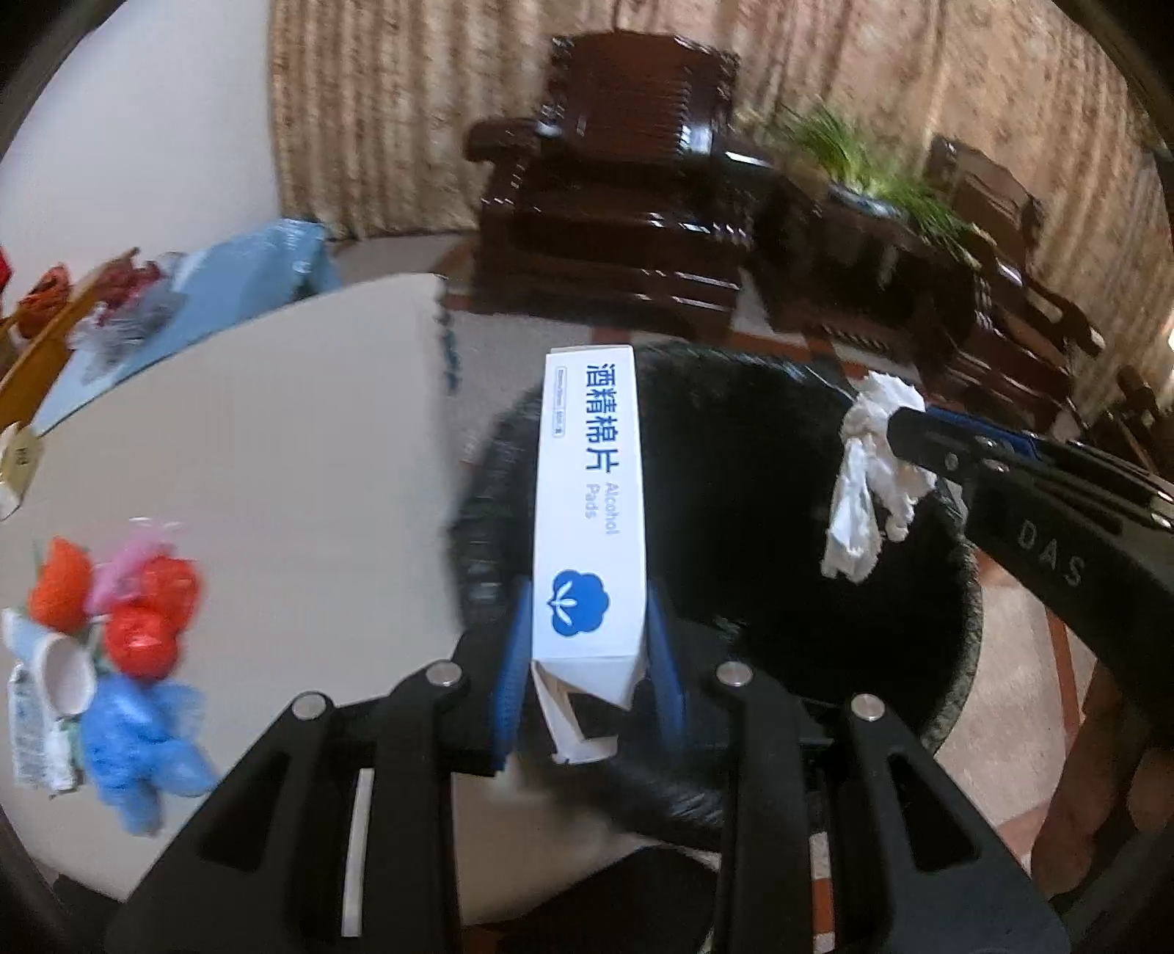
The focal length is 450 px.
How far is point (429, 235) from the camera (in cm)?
190.4
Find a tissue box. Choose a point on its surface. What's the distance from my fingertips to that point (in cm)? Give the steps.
Where the fingertips would meet: pixel (588, 599), depth ≈ 13.1 cm
Tissue box: pixel (588, 511), depth ≈ 12.1 cm
Ahead = object depth − fingertip depth = 12.1 − 13.1 = -1.0 cm
Right of the fingertips ≈ 0.0 cm
Down from the fingertips ≈ -2.7 cm
Distance = √(ahead² + right² + down²) = √((-1.0)² + 0.0² + (-2.7)²) = 2.9 cm
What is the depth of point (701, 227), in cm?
106.7
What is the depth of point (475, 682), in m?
0.079
